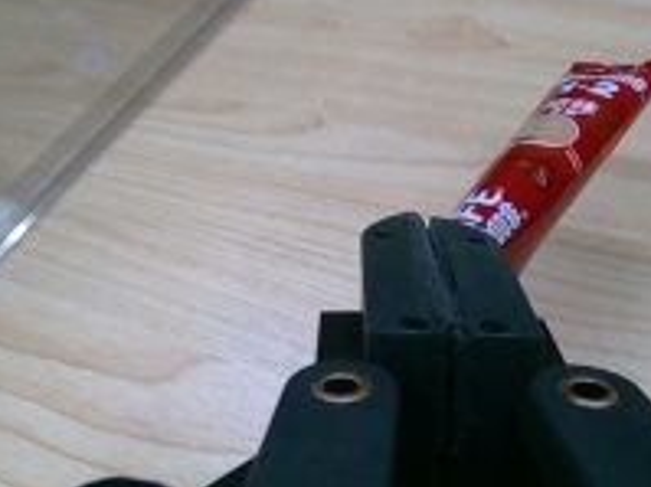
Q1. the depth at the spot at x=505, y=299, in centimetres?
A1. 8.8 cm.

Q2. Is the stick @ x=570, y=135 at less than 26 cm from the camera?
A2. Yes.

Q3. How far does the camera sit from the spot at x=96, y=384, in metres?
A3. 0.184 m.

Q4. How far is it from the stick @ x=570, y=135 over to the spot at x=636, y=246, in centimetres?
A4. 5.5 cm.

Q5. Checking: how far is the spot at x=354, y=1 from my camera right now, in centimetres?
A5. 30.0 cm.

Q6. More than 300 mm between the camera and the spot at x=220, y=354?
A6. No.

